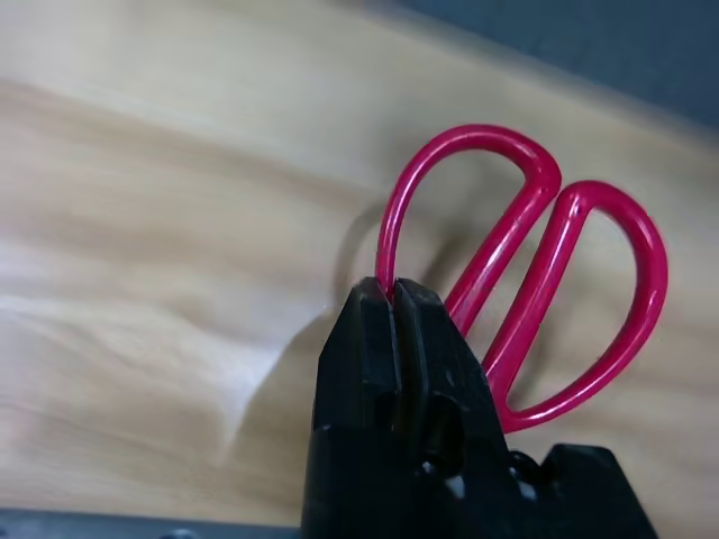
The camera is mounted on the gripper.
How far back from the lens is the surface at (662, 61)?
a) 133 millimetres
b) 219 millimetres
b
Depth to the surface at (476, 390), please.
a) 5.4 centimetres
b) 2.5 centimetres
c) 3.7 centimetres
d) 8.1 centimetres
d
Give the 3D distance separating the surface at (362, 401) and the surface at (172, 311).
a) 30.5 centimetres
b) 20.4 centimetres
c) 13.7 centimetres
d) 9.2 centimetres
d
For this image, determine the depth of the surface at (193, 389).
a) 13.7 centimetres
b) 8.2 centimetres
a
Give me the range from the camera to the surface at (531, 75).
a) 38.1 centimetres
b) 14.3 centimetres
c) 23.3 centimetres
c
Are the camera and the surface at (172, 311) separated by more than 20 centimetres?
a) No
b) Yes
a
